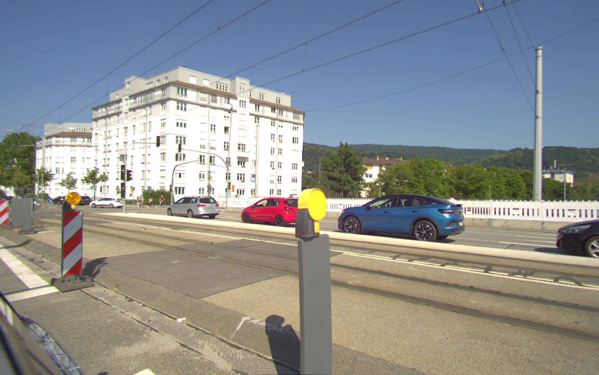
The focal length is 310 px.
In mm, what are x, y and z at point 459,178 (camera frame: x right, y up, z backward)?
(38763, 1776, -73241)

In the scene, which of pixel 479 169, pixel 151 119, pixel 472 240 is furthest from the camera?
pixel 479 169

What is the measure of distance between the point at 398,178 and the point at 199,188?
36.5 m

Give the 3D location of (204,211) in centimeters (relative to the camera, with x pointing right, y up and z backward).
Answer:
(-571, -155, -1962)

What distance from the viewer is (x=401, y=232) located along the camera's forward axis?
10757mm

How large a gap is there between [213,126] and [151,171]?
43.1ft

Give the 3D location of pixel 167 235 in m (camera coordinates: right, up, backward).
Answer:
(-4.31, -1.61, -10.51)

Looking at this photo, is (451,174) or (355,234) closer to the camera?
(355,234)

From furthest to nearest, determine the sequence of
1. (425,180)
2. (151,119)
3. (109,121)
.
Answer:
(109,121), (425,180), (151,119)

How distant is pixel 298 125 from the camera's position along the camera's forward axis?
68.9 m

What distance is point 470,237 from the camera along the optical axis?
12.1 metres

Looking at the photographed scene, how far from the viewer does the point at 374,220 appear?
1140cm

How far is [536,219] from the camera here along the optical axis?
1525cm

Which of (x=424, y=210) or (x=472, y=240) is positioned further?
(x=472, y=240)

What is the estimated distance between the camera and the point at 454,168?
68978mm

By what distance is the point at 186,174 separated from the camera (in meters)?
53.6

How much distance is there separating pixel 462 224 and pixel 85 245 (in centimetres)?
1128

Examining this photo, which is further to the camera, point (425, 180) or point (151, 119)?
point (425, 180)

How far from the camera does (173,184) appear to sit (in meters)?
52.4

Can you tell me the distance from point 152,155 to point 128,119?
11307 mm

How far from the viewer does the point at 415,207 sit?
10.4 meters

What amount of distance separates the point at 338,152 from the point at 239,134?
67.7 ft

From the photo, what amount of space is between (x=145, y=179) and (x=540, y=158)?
183 ft
